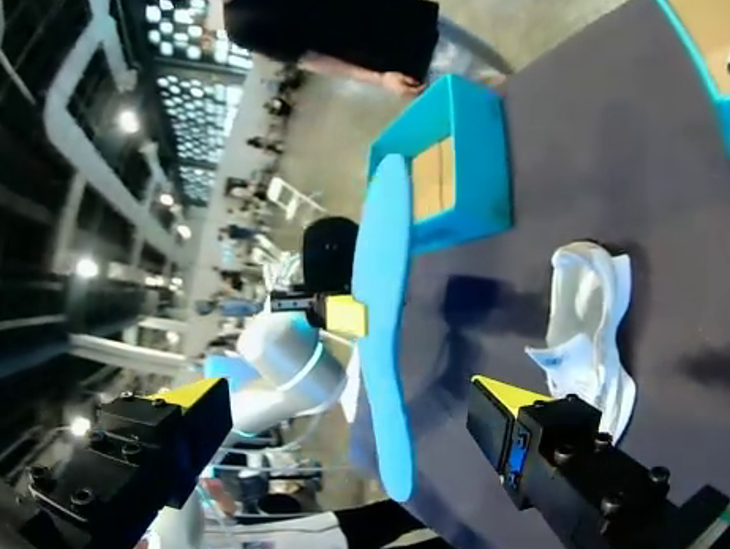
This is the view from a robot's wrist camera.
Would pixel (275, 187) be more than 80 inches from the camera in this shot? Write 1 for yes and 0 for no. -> 1
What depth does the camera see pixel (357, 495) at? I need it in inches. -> 93.3 inches
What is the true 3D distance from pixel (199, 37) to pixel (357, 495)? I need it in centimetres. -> 777.7 centimetres
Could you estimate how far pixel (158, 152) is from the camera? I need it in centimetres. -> 642.0 centimetres
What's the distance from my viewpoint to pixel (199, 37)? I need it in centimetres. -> 481.9 centimetres
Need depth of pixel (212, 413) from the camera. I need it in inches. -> 3.9 inches
